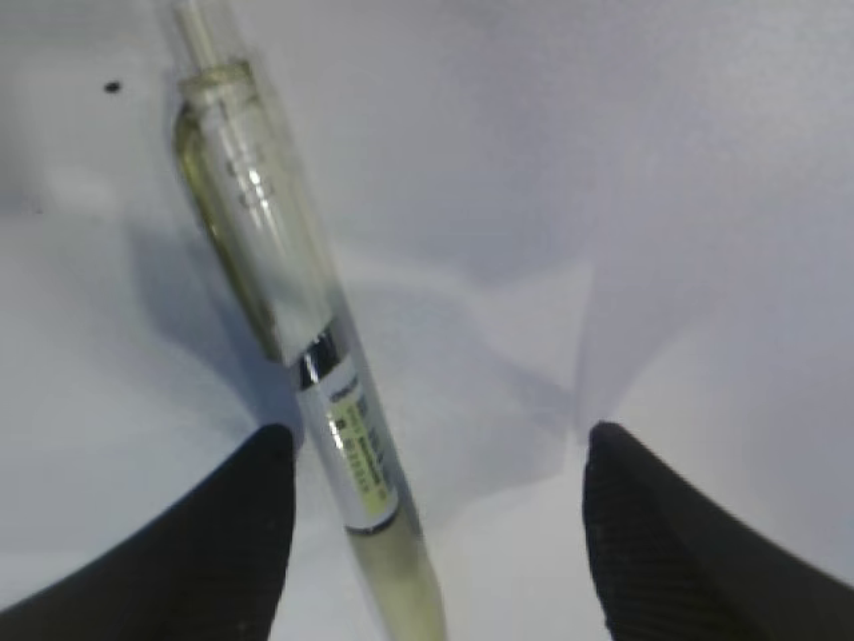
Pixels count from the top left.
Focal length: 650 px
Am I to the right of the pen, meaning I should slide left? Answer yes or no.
Yes.
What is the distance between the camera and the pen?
9.7cm.
